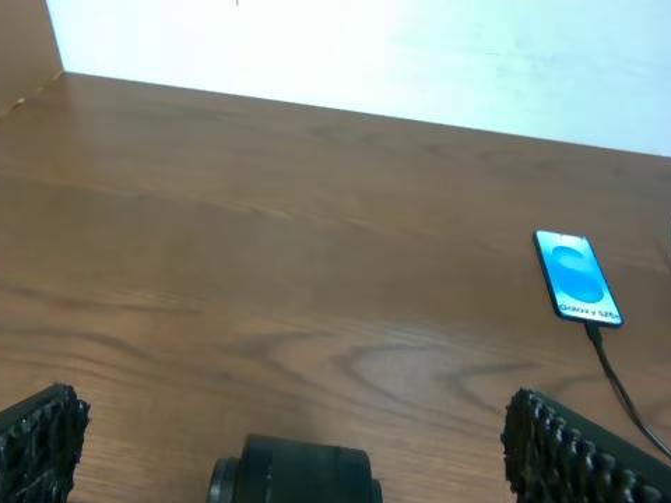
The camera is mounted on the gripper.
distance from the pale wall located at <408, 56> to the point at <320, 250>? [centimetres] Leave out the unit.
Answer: 42.9
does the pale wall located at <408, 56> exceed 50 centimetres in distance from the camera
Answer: Yes
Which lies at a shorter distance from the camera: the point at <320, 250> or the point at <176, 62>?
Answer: point at <320, 250>
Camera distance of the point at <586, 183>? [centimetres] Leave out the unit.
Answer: 78.9
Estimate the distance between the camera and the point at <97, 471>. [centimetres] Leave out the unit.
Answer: 35.5
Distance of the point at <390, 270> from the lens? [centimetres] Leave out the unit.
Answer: 57.1
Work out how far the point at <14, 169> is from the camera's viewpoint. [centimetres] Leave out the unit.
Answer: 61.5
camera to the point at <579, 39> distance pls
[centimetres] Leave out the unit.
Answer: 76.8
